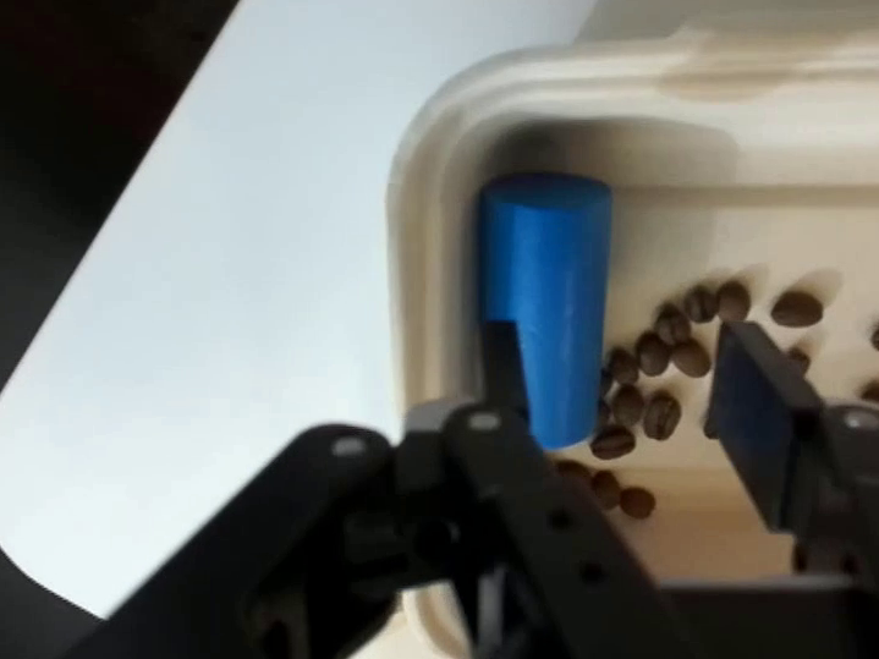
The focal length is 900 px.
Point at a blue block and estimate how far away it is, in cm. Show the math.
Pixel: (555, 280)
Edge pixels: (479, 312), (604, 312)
Size in pixels = 604 - 479 = 125 px
Real size ≈ 2.8 cm
Depth = focal length × real size / size in pixels = 900 × 2.8 / 125 = 20.2 cm
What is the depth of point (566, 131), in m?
0.209
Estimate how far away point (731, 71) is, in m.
0.167
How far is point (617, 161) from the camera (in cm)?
21.3
